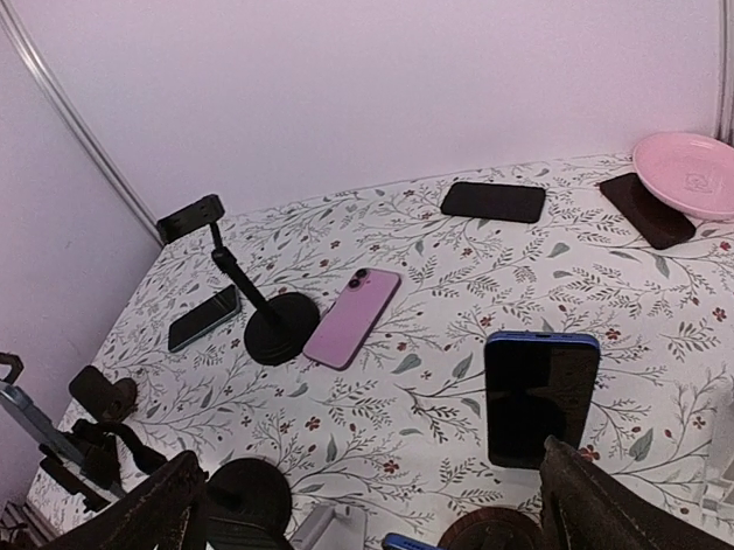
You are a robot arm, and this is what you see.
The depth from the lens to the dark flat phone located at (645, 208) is 417 millimeters.
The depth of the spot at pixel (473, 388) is 369 millimeters.
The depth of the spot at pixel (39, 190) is 628 millimeters.
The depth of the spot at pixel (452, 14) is 443 millimeters.
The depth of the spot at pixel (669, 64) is 387 millimeters.
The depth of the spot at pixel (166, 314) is 667 millimeters.
